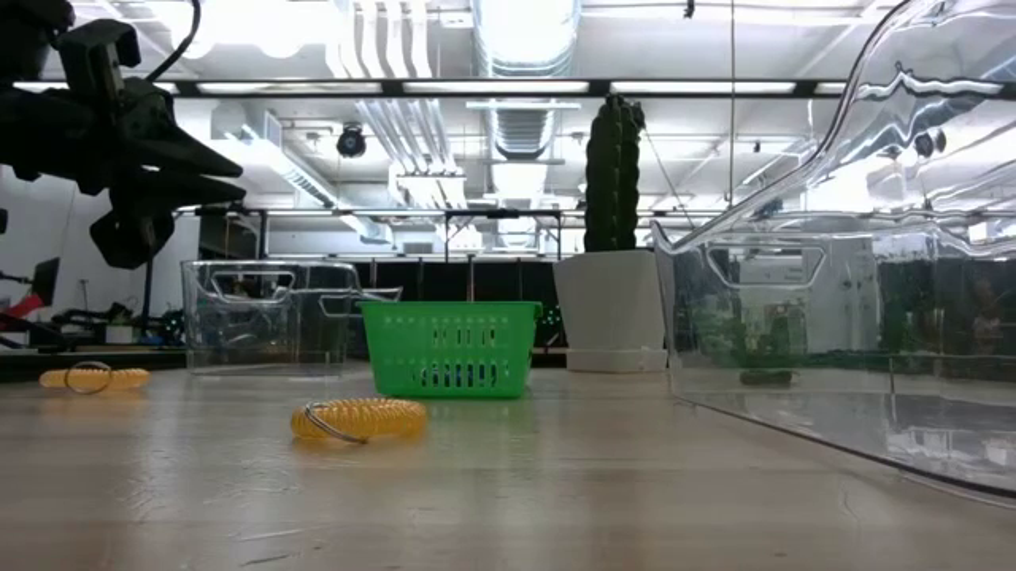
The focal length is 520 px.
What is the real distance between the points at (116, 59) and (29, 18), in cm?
9.4
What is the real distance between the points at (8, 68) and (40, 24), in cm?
3.9
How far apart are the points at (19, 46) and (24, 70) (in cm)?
2.2
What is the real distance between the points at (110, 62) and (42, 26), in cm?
9.4
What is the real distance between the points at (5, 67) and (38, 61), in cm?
2.0
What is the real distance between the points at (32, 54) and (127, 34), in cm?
9.9
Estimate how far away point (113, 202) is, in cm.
39.6
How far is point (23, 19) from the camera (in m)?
0.367
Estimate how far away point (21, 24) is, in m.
0.367
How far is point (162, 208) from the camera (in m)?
0.398
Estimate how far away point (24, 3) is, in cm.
36.7
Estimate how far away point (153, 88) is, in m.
0.428
